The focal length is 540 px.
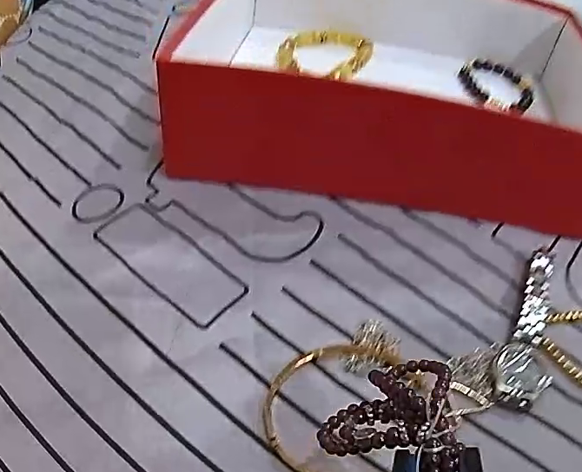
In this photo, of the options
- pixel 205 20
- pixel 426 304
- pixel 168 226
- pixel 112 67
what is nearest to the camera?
pixel 426 304

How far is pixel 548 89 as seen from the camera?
332mm

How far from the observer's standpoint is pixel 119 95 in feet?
1.024

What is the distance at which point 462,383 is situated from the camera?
194 millimetres

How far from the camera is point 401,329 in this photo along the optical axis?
0.211 m

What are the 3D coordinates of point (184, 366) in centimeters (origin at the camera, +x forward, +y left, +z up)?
(19.5, 4.1, -4.7)

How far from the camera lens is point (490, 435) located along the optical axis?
0.591ft

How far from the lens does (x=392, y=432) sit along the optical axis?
0.414ft

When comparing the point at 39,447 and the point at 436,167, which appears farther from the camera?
the point at 436,167

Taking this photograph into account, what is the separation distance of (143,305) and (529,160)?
0.177 metres

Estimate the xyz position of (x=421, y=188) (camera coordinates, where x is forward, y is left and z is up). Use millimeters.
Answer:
(243, -60, 23)

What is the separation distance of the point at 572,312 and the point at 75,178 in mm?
254

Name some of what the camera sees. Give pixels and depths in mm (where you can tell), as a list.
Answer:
- yellow bracelet (325, 54)
- black bead bracelet (499, 86)
- open red box (401, 154): 229 mm
- gold bangle (284, 405)
- dark purple bead strand (375, 422)

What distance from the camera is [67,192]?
0.254 m

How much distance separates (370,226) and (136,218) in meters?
0.110

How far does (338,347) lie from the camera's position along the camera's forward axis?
7.99 inches

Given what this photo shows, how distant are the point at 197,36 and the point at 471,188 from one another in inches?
6.26

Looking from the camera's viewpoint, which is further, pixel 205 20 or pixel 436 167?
pixel 205 20
